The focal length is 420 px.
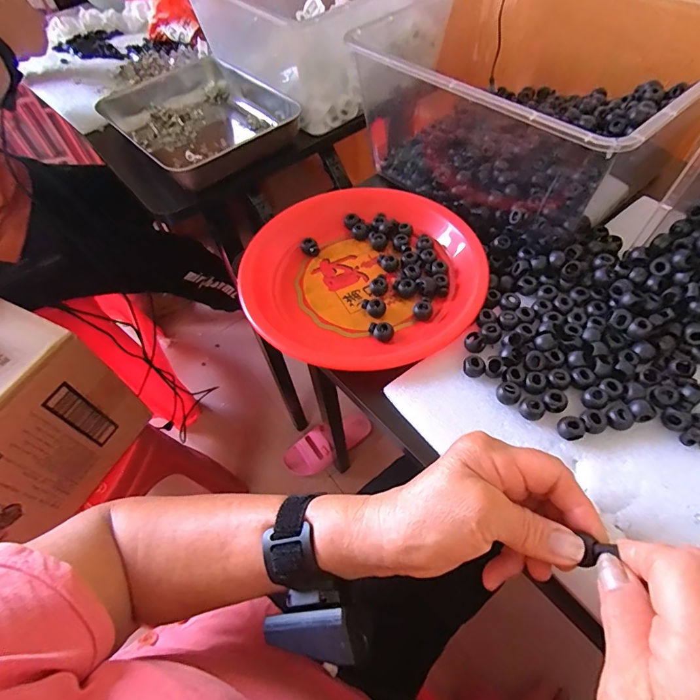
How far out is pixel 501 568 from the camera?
256mm

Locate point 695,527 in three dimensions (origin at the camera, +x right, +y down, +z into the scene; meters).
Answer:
(0.222, 0.114, 0.271)

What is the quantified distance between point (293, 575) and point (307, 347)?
173 mm

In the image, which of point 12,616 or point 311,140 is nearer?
point 12,616

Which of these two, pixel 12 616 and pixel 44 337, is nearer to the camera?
pixel 12 616

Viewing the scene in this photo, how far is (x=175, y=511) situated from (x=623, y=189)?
552 millimetres

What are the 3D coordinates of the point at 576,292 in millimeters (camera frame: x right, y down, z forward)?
(201, -51, 374)

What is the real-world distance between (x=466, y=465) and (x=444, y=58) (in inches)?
37.95

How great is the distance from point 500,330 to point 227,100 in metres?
0.594

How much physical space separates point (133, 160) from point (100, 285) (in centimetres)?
30.2

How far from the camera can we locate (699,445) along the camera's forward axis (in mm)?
297

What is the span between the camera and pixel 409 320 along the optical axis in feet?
1.291

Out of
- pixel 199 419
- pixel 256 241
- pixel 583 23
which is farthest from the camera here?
pixel 199 419

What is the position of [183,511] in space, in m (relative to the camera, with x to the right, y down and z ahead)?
(-0.122, 0.118, 0.308)

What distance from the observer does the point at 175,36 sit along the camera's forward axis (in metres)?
0.743

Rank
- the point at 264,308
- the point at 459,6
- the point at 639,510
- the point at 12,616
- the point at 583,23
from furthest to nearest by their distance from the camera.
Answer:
the point at 459,6 → the point at 583,23 → the point at 264,308 → the point at 639,510 → the point at 12,616

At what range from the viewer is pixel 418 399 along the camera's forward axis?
0.336 m

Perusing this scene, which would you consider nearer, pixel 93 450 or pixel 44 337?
pixel 44 337

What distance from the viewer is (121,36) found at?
809 millimetres

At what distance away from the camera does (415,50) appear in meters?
0.597

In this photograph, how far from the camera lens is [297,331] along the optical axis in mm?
374

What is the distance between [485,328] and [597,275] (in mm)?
111

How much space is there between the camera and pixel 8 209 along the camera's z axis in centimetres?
69.6
